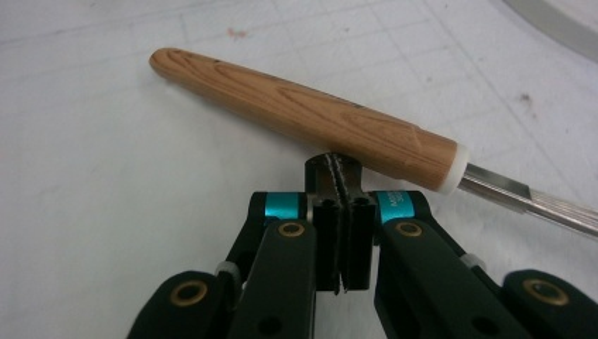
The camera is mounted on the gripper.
The estimate for the length of the wooden handle at (x=303, y=117) is 13.2 centimeters.
Straight-line distance, the wooden handle at (x=303, y=117) to the metal shaft at (x=521, y=194): 8.1 centimeters.
